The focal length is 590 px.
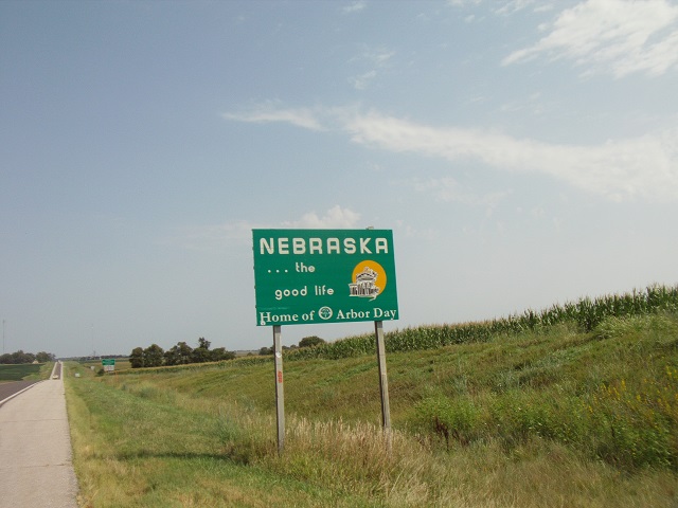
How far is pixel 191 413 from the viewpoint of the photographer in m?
21.5

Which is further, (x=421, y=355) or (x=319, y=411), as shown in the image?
(x=421, y=355)

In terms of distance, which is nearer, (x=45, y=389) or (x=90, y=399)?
(x=90, y=399)

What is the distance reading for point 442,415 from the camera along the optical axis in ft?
47.8

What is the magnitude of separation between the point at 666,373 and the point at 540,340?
1038cm

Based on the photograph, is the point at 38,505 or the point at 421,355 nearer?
the point at 38,505

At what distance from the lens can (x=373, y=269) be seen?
39.3 feet

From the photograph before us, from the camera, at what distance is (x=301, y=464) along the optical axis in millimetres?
9375

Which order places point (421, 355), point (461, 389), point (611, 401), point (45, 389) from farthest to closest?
point (45, 389) → point (421, 355) → point (461, 389) → point (611, 401)

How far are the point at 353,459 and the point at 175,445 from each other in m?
5.49

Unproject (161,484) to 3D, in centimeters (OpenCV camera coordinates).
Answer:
(-268, 349, 900)

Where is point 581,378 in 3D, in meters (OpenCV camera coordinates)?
(6.15, 3.16, 15.11)

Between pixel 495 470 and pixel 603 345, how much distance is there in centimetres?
866

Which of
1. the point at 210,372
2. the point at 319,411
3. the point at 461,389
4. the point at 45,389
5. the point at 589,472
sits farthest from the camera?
the point at 210,372

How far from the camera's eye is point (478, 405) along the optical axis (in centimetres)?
1560

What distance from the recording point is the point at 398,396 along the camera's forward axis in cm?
2150

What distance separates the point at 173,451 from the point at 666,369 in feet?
33.4

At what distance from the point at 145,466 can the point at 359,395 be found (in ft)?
43.8

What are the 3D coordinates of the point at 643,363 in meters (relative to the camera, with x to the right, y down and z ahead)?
(7.33, 2.64, 14.31)

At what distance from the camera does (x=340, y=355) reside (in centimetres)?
4519

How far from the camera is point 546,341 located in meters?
22.5

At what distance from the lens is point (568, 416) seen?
12008mm

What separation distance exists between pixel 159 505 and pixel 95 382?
180 ft
